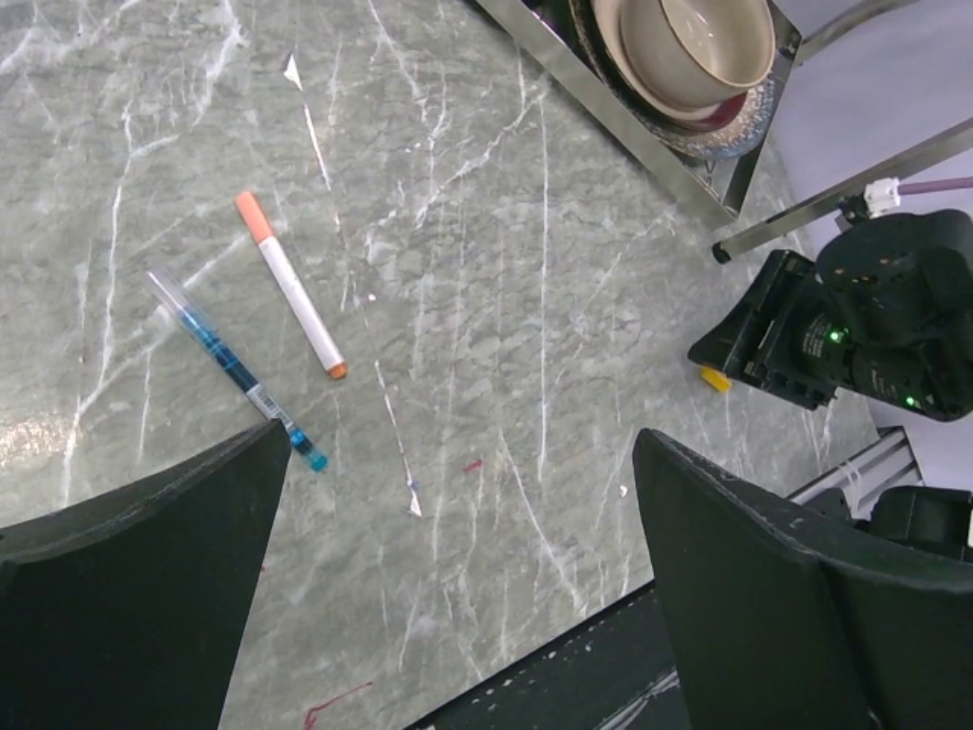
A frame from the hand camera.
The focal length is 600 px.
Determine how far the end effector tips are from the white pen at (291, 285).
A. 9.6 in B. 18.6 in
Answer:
A
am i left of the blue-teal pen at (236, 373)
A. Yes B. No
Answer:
B
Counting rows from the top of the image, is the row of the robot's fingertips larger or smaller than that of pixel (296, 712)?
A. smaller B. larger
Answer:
A
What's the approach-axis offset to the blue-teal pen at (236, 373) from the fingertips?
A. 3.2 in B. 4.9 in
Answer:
B
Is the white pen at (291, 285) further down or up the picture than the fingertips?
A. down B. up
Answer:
B
